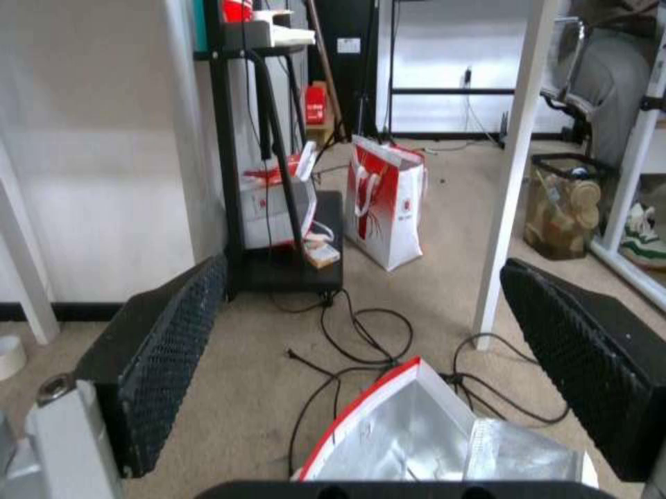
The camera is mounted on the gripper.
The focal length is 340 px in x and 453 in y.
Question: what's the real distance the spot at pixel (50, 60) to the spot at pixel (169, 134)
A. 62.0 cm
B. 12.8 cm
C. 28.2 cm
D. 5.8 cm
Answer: C

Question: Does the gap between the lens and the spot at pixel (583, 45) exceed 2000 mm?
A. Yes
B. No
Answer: B

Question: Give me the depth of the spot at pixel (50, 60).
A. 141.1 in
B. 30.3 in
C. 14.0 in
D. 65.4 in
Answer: B

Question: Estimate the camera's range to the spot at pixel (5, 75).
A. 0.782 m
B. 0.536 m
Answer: A

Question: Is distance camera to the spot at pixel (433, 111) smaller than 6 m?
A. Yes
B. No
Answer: A

